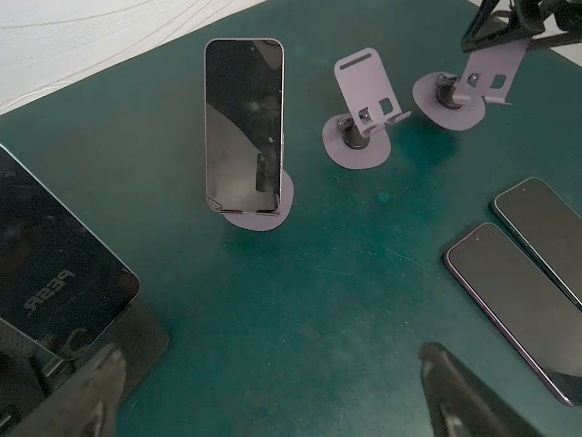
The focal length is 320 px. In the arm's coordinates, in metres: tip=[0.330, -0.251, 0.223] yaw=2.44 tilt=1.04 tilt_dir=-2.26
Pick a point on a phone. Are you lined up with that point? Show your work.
Phone: at (572, 356)
Where the gripper would land if lowered vertically: (271, 391)
Error right in the picture: about 0.263 m
Error up in the picture: about 0.022 m
Picture right, in the arm's axes = (cos(yaw), sin(yaw)) = (cos(2.44), sin(2.44)) = (-0.764, 0.645)
Picture up, in the arm's axes = (-sin(yaw), cos(yaw)) = (-0.645, -0.764)
Move = error right * picture right + error up * picture up = 0.263 * (-0.764, 0.645) + 0.022 * (-0.645, -0.764) = (-0.215, 0.153) m
New position = tip + move = (0.330, -0.251) + (-0.215, 0.153) = (0.115, -0.098) m
Distance to move = sqrt((-0.215)^2 + 0.153^2) = 0.264 m
Lined up (within 0.02 m)? 0.264 >= 0.02, so no
